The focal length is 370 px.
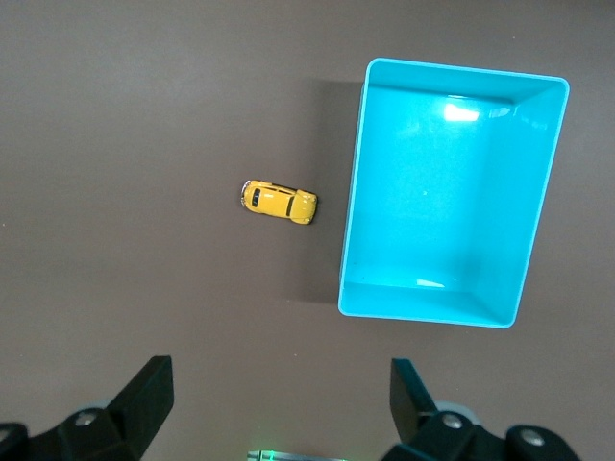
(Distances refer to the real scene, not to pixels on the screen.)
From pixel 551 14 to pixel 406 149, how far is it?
262mm

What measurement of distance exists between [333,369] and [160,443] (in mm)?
340

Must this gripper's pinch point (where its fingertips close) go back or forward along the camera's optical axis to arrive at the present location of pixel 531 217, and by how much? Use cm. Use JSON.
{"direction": "forward", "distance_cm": 28.7}

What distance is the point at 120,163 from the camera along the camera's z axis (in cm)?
54.7

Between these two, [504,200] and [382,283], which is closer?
[504,200]

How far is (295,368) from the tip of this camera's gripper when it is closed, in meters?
0.490

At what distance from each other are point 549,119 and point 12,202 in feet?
2.466

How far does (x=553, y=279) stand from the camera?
591 mm

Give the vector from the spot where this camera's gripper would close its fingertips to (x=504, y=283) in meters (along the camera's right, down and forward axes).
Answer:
(0.270, 0.010, 0.330)

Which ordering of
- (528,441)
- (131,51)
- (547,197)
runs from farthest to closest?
(547,197)
(131,51)
(528,441)

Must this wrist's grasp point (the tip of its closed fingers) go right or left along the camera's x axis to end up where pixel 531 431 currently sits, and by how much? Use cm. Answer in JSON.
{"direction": "right", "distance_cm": 6.9}

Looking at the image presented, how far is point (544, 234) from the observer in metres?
0.575

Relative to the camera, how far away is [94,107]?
529mm

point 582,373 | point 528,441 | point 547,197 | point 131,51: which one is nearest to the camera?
point 528,441

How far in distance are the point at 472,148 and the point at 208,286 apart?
455 millimetres

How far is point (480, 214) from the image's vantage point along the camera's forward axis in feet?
1.842

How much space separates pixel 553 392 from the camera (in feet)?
2.091

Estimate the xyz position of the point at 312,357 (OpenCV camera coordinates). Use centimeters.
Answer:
(0.5, 21.0, 61.9)

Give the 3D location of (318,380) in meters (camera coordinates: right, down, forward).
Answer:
(0.015, 0.253, 0.629)

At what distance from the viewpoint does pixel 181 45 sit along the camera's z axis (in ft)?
1.681

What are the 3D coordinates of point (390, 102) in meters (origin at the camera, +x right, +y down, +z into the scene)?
(0.116, -0.186, 0.532)

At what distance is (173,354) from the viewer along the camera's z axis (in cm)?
61.7

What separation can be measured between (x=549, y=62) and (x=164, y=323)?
2.291ft

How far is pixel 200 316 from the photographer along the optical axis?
60.2 centimetres

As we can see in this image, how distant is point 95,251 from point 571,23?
0.767 metres

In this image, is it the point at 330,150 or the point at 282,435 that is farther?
the point at 282,435

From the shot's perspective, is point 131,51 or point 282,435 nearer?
point 131,51
